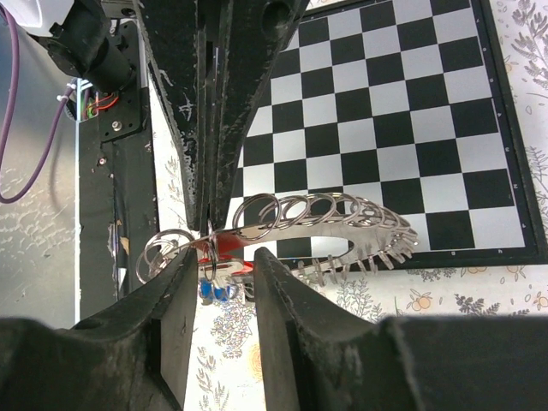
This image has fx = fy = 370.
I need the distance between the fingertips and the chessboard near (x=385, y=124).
Distance is 11.8 inches.
